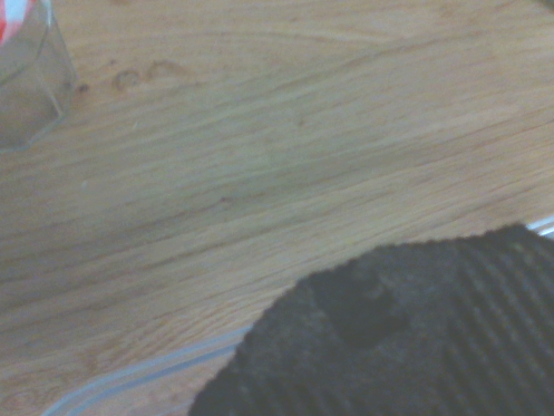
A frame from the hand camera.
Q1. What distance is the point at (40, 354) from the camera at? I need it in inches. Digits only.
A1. 11.3

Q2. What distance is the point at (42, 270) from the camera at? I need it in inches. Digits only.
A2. 11.8

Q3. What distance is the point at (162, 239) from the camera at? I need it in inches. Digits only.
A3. 12.2

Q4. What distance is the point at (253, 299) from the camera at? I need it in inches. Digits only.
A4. 12.0

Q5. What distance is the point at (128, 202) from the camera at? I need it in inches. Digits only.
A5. 12.3

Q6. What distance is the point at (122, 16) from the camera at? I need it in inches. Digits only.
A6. 13.5

